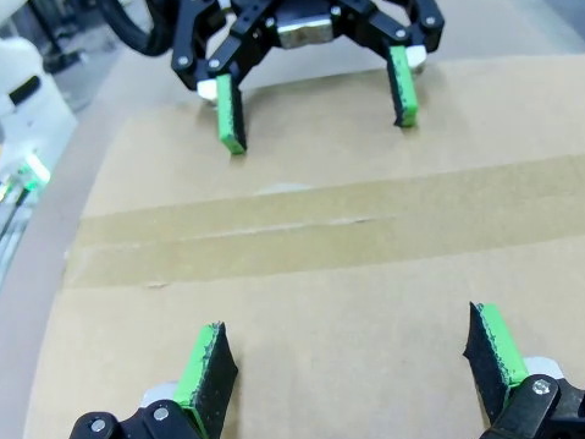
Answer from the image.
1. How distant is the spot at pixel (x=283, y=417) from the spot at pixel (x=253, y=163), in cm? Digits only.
13
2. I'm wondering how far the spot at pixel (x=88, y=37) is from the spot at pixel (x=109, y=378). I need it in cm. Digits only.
370
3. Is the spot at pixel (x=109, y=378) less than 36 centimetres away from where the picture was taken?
Yes.
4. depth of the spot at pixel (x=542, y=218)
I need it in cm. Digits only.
16
